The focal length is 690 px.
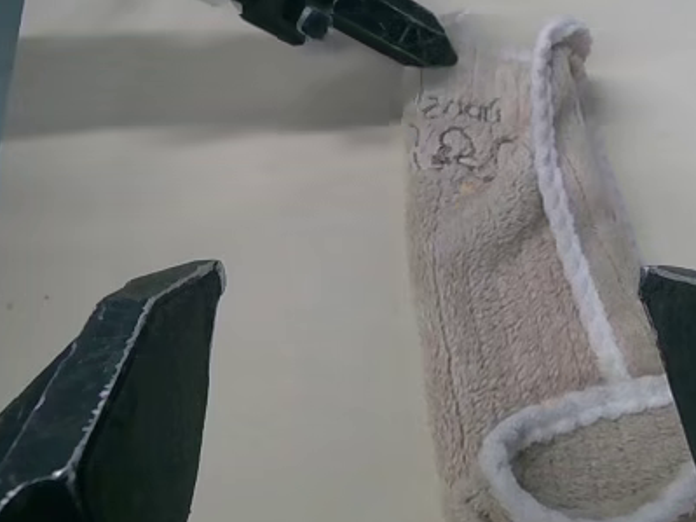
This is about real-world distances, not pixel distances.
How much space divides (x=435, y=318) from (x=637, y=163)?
0.122m

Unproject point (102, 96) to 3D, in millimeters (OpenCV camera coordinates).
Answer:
(-112, -75, 315)

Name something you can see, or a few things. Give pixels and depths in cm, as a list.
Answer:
- towel (510, 315): 25.5 cm

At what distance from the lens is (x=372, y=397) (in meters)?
0.241

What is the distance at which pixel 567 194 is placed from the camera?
0.923 feet

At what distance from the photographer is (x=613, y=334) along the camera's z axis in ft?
0.823

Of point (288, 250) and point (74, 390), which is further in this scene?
point (288, 250)

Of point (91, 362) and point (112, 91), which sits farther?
point (112, 91)

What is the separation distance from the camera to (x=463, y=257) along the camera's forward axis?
0.268 meters

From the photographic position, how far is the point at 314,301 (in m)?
0.260

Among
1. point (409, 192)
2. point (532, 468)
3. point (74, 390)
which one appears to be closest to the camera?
point (74, 390)

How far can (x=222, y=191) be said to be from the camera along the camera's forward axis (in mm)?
287

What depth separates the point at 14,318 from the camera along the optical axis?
25.5cm

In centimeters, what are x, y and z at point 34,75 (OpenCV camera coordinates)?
(-14.5, -8.6, 32.2)

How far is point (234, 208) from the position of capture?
283 mm

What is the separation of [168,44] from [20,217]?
0.369ft

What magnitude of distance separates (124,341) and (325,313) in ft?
0.614

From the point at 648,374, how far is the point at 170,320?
0.208 meters
